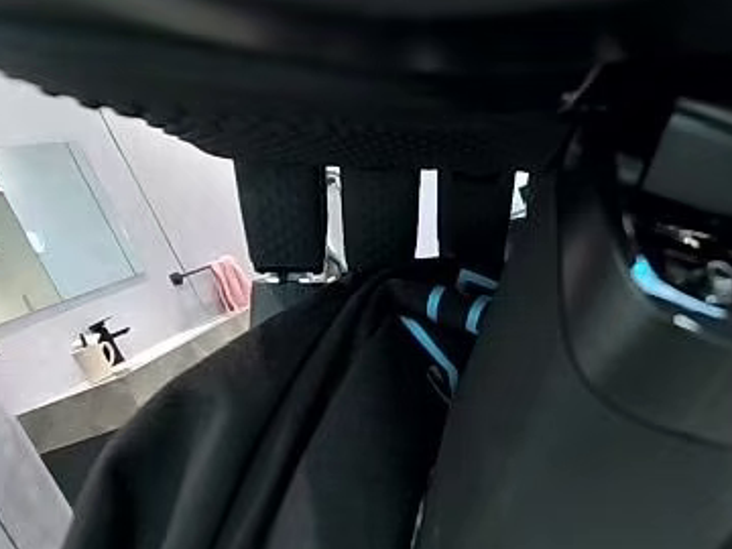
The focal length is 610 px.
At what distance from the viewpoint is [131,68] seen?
0.215ft

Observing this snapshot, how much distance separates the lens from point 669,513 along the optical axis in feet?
0.206

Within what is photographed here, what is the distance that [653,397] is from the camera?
0.187 ft

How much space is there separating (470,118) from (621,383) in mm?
35

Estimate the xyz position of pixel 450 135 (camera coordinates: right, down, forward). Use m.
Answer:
(0.012, -0.020, 0.086)

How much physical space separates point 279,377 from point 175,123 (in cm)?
4.3

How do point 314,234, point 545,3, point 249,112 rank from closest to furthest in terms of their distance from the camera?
1. point 545,3
2. point 249,112
3. point 314,234

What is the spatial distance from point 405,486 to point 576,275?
48 millimetres

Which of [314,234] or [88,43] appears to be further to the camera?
[314,234]

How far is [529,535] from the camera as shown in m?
0.069

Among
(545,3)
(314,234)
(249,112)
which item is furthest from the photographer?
(314,234)

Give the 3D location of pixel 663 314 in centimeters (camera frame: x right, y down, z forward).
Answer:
(2.7, 0.4, 5.3)

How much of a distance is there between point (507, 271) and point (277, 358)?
0.159ft

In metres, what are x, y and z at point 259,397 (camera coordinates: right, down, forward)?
(-0.017, 0.019, 0.101)

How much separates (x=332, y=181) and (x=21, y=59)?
6.7 cm

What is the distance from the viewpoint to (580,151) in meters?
0.064

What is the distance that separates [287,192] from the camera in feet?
0.414

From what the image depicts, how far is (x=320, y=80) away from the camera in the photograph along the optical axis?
6.4 centimetres

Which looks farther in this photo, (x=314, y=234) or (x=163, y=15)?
(x=314, y=234)

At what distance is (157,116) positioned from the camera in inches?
2.98

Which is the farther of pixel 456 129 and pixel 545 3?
pixel 456 129

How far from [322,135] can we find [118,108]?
2.8 centimetres

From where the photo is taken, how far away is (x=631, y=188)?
0.060m
